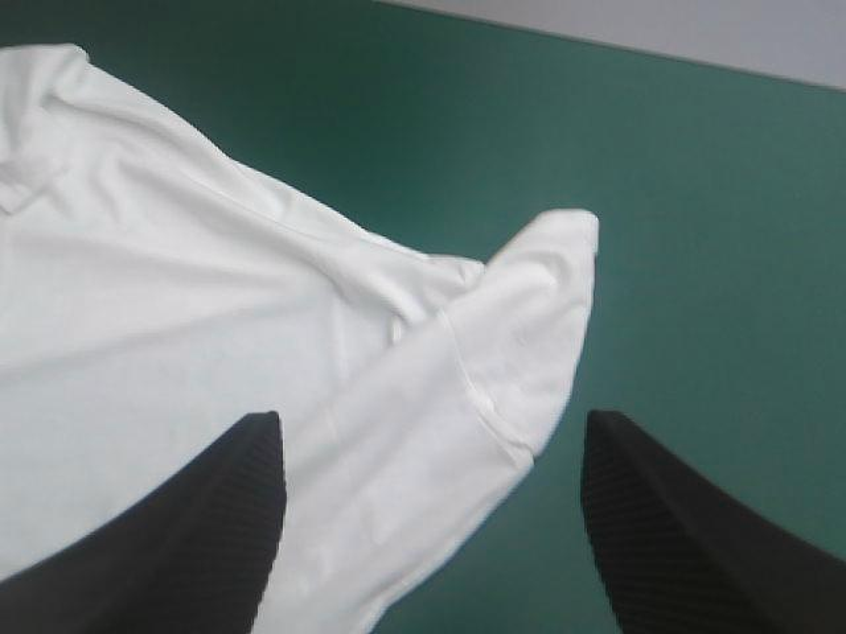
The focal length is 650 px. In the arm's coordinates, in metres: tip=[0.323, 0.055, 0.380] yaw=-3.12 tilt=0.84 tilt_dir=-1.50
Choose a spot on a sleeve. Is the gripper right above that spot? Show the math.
Sleeve: pixel (536, 318)
Spot straight below the gripper: (443, 574)
Offset right in the picture ≈ 0.067 m
Offset up in the picture ≈ 0.168 m
Picture right, in the arm's axes = (cos(yaw), sin(yaw)) = (cos(-3.12), sin(-3.12)) = (-1.000, -0.022)
Picture up, in the arm's axes = (-sin(yaw), cos(yaw)) = (0.022, -1.000)
Move = offset right × picture right + offset up × picture up = 0.067 × (-1.000, -0.022) + 0.168 × (0.022, -1.000) = (-0.063, -0.169) m
New position = tip + move = (0.323, 0.055) + (-0.063, -0.169) = (0.260, -0.114) m
Length of the move = √((-0.063)² + (-0.169)²) = 0.180 m
Lined up (within 0.02 m)? 0.180 ≥ 0.02, so no
